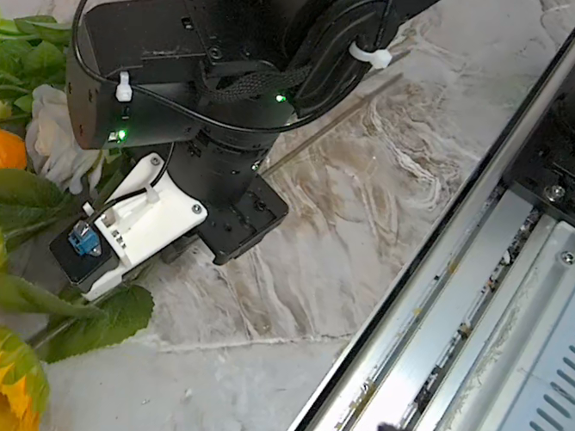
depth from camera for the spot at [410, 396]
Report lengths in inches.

18.5in

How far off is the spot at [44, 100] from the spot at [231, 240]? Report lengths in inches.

6.8in

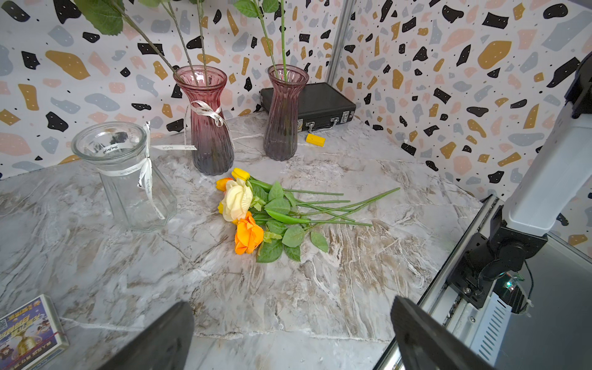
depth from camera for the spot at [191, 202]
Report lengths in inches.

18.6in

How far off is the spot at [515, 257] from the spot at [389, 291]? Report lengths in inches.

9.5in

